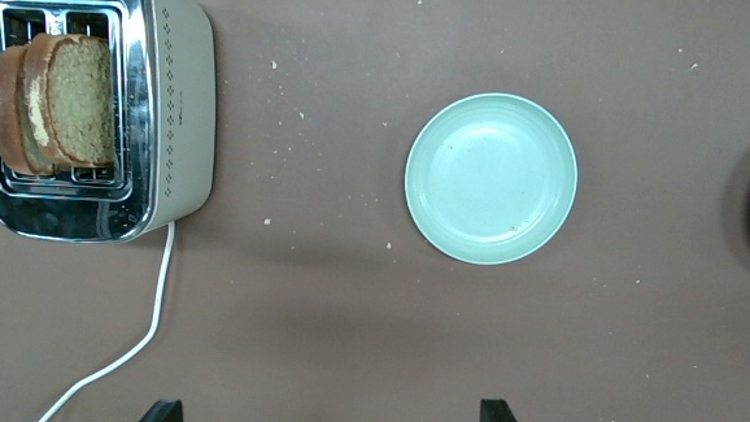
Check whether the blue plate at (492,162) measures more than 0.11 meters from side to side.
yes
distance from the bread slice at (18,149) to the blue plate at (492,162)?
0.465 meters
